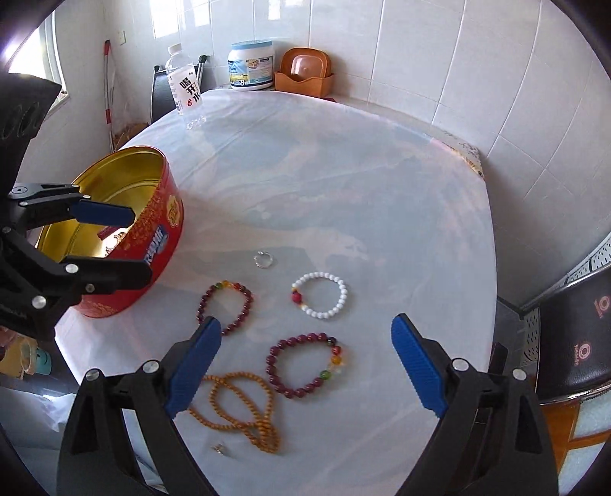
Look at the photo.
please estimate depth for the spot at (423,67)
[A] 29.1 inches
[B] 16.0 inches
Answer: B
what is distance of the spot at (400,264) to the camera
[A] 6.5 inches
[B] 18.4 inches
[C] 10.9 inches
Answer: C
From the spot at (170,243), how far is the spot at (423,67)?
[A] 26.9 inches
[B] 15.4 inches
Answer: A
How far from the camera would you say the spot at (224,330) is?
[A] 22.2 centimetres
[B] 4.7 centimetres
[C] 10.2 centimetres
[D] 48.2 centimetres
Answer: A
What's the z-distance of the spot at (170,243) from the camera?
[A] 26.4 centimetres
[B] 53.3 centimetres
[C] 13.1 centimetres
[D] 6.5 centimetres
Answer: A
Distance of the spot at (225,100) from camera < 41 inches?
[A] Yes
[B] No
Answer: A
